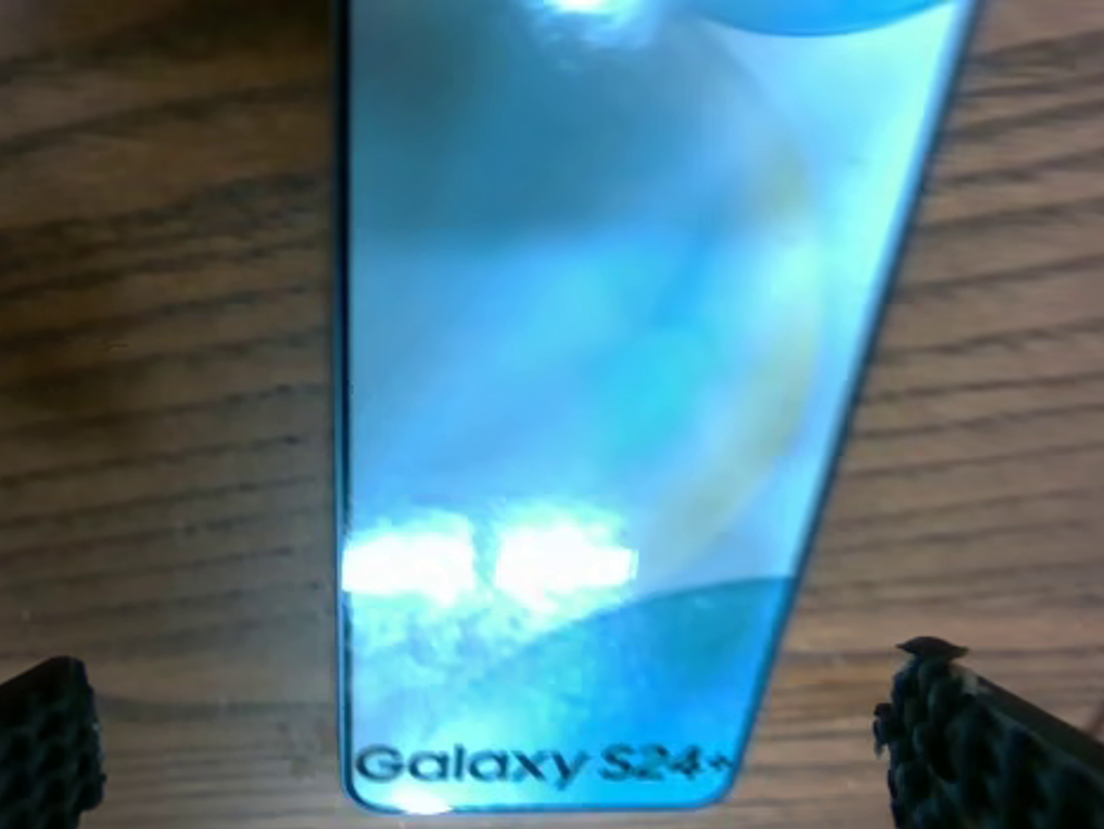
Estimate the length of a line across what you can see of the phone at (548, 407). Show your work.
True size ≈ 7.6 cm
Edges: (338, 407), (848, 407)
Apparent size = 848 - 338 = 510 px
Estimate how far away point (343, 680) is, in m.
0.131
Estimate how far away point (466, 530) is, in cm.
11.8
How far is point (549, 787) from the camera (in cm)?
14.4
